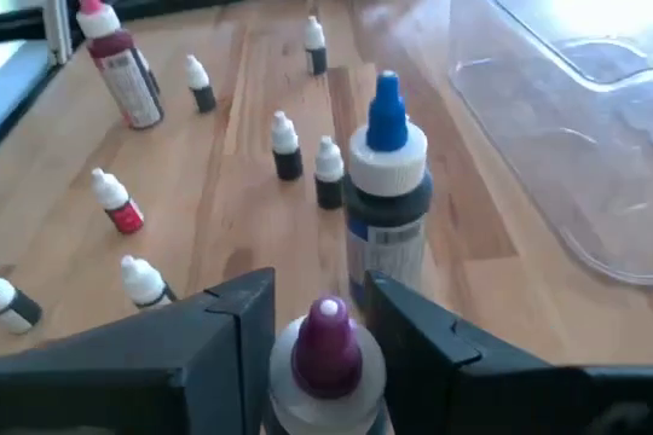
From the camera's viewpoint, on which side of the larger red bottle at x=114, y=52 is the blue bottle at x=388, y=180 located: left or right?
right
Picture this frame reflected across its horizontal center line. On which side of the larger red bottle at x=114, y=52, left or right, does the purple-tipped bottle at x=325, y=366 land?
right
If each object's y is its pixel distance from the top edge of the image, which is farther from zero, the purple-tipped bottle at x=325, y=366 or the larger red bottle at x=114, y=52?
the purple-tipped bottle
